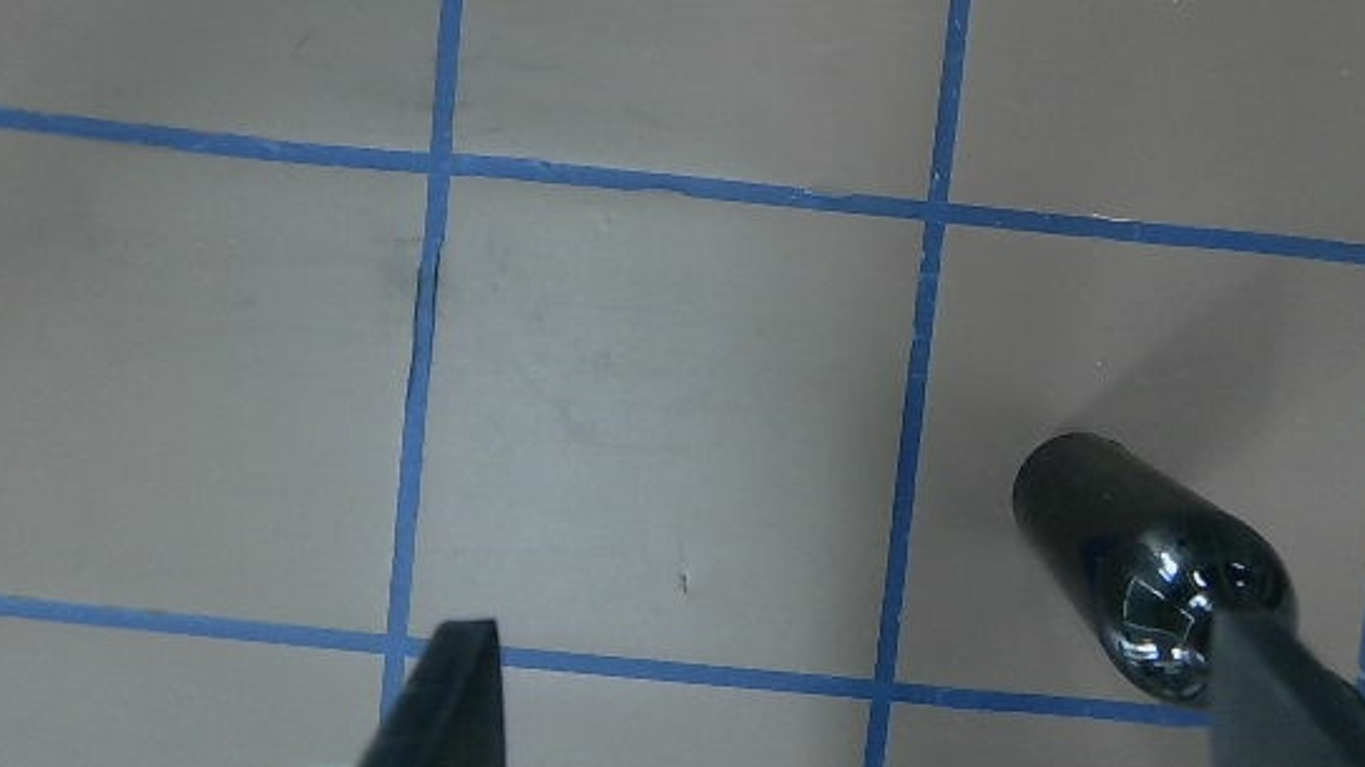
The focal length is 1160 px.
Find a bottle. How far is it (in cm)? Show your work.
Location: (1142, 551)
Opposite edges: (1078, 608), (1205, 501)
Apparent span = √((1205 − 1078)² + (608 − 501)²) = 166 px
True span ≈ 6.3 cm
Depth = focal length × true span / apparent span = 1160 × 6.3 / 166 = 44.0 cm
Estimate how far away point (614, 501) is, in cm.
56.6
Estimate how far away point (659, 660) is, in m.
0.571
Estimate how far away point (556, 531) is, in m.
0.567
